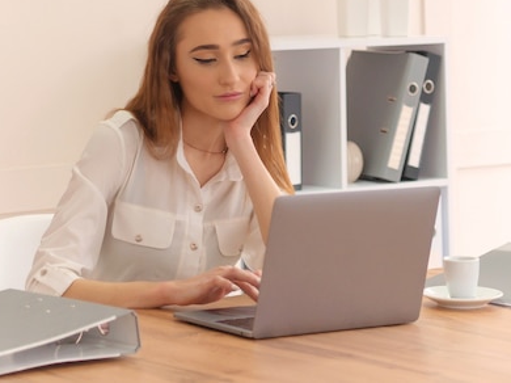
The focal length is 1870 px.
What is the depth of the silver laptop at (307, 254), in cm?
279.8
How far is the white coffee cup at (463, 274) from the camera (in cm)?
306.9
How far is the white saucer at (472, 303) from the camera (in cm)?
304.7
